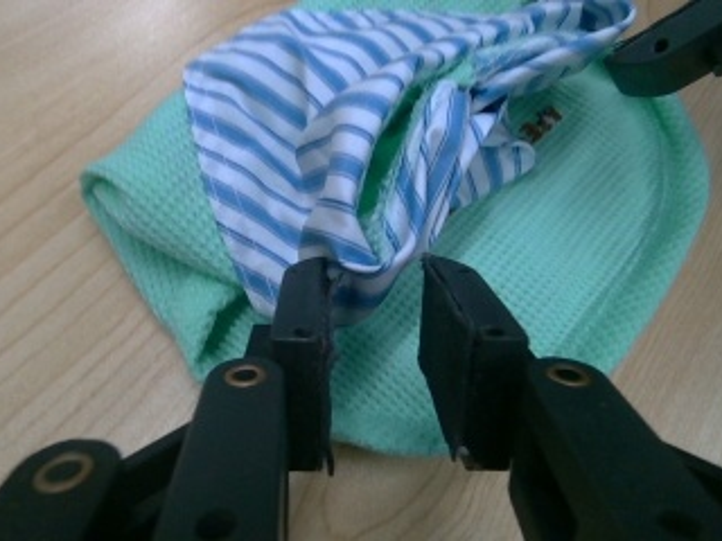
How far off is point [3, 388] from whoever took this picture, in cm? 11.7cm
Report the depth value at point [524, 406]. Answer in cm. 7.2cm
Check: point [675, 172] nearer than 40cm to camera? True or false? True
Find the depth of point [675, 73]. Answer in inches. 5.3in
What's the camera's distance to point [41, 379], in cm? 11.9cm
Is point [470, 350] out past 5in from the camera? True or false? False
